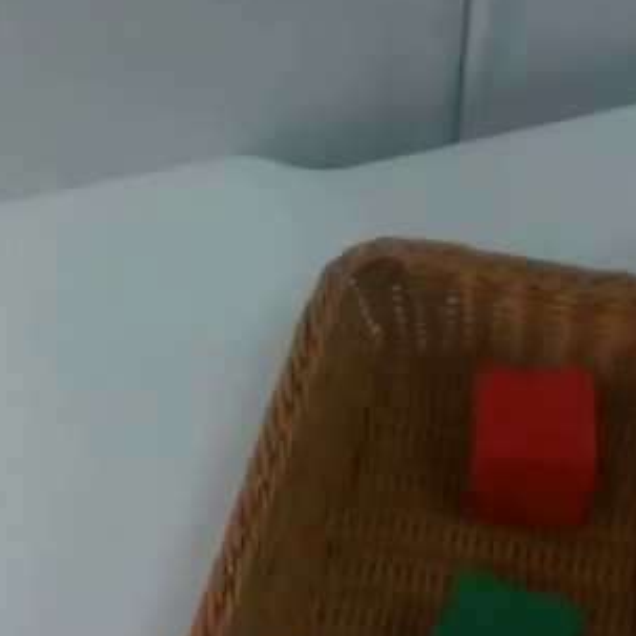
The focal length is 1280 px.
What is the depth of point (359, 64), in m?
0.688
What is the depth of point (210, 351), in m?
0.622
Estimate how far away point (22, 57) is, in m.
0.622
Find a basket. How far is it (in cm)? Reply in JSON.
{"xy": [351, 534], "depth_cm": 54.4}
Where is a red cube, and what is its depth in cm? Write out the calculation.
Pixel: (532, 460)
Endpoints: (532, 527), (537, 370)
Size in the image = sqrt((537 - 532)^2 + (527 - 370)^2) = 157 px
Actual size: about 6.7 cm
Depth = focal length * actual size / size in the image = 1280 * 6.7 / 157 = 54.6 cm
